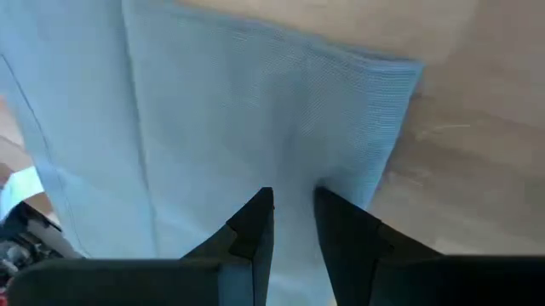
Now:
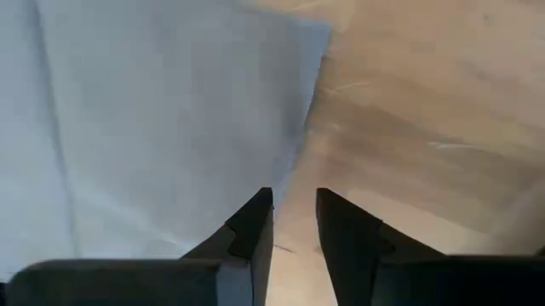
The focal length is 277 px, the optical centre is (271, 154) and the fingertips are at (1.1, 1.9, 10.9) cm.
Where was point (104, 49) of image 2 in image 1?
[182, 89]
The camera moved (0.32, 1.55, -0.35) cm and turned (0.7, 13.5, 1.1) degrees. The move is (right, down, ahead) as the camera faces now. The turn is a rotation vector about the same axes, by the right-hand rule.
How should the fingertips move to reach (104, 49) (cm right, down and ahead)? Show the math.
Match in image 1: (182, 89)
Lens distortion: small
Without the rotation = (182, 89) rotated by (-0.7, -13.5, -1.1) degrees = (101, 88)
Parallax in y = 88 − 49 = 39 px
Pixels from centre = 88 − 154 = -66 px
Depth = (focal length × move down − pixels from centre × move ahead) / parallax = (277 × 1.55 − (-66) × (-0.35)) / 39 = (429.35 − 23.1) / 39 = 406.25 / 39 = 10.4 cm
Right of the camera = (x − centre x) × depth / focal length = (104 − 271) × 10.4 / 277 = -6.3 cm
Down from the camera = (y − centre y) × depth / focal length = (49 − 154) × 10.4 / 277 = -3.9 cm
Offset = (right, down, depth) − fingertips = (-6.3, -3.9, 10.4) − (1.1, 1.9, 10.9) = (-7.4, -5.8, -0.5) cm
Would closing now pinch that exact spot? no
